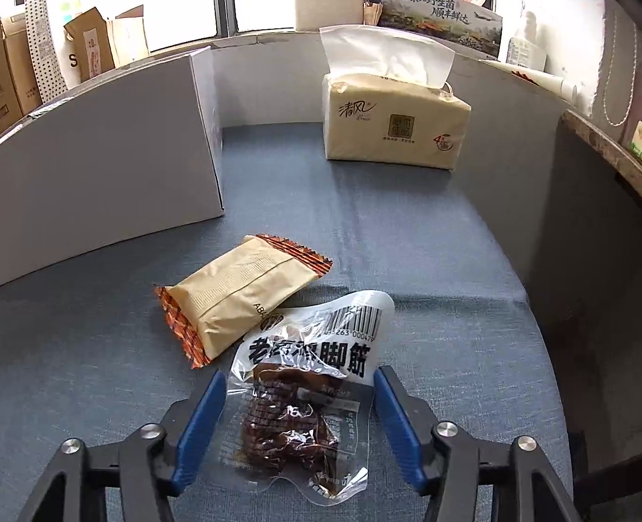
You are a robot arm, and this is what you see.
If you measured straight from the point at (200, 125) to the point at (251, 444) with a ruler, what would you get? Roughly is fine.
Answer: 171 millimeters
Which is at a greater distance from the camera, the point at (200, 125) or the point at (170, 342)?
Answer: the point at (200, 125)
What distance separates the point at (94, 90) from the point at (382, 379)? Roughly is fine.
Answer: 211 millimeters
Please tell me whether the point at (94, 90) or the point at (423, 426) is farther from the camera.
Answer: the point at (94, 90)
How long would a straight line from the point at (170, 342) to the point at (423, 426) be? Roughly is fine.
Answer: 124 millimeters
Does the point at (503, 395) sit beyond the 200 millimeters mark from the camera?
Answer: no
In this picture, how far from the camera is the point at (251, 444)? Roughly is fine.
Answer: 90 millimeters
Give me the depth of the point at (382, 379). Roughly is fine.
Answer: 102 millimeters
